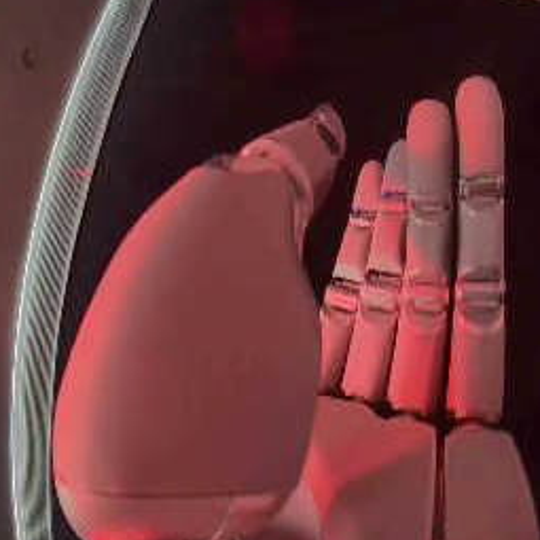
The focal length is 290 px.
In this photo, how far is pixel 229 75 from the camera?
35.66 inches

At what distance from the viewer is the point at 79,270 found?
1165 millimetres

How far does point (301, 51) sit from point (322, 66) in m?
0.096

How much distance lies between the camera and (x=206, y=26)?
3.373ft

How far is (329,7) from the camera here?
0.744 metres

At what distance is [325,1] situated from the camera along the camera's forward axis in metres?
0.755

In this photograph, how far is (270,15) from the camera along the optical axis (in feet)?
2.824

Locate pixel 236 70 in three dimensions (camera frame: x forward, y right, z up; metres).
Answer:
(0.895, -0.122, 0.542)

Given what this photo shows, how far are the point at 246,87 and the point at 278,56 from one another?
0.132m

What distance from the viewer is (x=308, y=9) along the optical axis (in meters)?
0.784

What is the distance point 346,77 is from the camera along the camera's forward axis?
69.1 cm

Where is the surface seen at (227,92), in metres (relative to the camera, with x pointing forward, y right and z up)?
(0.897, -0.147, 0.476)

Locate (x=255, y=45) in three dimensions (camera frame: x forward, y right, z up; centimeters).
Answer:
(87.2, -5.7, 61.1)

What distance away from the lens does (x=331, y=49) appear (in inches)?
28.44
